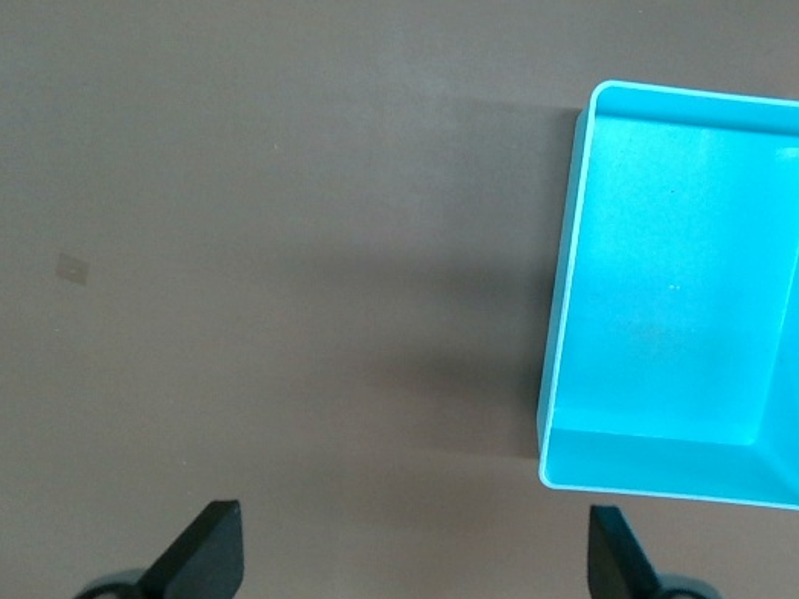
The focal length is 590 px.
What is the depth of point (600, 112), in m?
0.511
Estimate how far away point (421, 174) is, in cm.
53.1
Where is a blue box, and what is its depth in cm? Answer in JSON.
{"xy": [728, 230], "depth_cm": 53.8}
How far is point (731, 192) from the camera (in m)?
0.531
